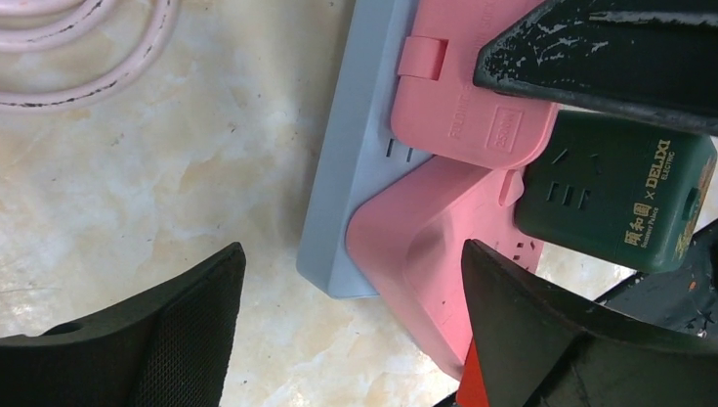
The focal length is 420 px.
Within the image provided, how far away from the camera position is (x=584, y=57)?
11.5cm

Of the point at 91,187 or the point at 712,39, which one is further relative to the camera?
the point at 91,187

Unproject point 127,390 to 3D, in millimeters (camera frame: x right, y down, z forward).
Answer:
(-38, 31, 69)

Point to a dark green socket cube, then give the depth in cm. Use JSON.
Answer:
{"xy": [618, 197], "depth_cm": 16.0}

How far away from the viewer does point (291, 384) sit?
21.2 cm

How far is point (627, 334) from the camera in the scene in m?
0.07

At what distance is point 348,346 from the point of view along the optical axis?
0.726 ft

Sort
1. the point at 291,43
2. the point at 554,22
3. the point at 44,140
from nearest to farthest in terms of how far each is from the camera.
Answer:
the point at 554,22
the point at 44,140
the point at 291,43

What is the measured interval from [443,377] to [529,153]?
0.17 m

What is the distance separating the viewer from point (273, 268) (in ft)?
0.65

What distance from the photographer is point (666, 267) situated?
0.519 feet

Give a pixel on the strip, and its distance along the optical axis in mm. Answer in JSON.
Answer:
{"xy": [355, 157], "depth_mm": 163}

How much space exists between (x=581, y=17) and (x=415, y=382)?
0.665 feet

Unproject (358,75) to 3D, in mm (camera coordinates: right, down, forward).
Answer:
(0, -49, 163)

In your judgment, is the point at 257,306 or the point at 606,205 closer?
the point at 606,205

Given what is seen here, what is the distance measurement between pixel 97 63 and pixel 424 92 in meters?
0.12

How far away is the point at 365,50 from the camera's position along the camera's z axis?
0.528 ft

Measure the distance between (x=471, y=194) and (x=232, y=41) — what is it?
0.11 meters

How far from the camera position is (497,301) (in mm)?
113
